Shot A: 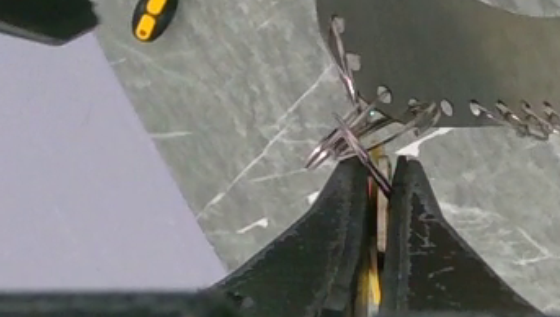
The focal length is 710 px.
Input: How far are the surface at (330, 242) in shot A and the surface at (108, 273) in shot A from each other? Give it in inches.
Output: 23.8 inches.
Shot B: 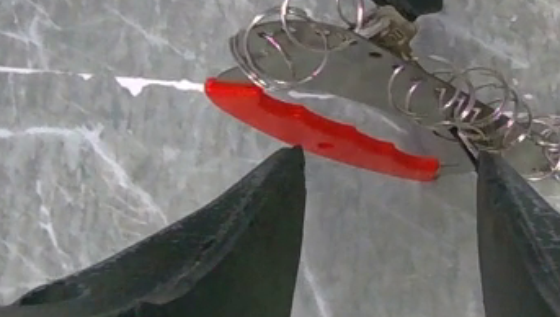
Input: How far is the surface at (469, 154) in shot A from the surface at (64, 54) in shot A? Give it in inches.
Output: 16.6 inches.
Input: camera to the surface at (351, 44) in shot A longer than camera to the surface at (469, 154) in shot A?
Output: No.
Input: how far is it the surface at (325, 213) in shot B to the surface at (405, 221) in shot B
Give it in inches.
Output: 1.6 inches.
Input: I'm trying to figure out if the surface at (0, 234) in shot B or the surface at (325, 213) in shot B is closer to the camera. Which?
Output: The surface at (325, 213) in shot B.
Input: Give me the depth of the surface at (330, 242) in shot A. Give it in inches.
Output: 3.8 inches.
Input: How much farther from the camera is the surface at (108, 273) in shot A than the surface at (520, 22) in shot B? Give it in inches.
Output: 14.8 inches.
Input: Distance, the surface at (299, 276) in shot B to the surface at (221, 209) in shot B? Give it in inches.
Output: 9.4 inches.
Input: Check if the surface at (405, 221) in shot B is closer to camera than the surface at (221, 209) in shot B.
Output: No.
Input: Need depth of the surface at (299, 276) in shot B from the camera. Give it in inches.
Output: 13.6 inches.
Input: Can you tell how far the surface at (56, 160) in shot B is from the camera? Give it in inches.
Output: 17.3 inches.
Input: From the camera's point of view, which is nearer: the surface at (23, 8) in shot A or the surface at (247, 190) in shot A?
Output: The surface at (23, 8) in shot A.
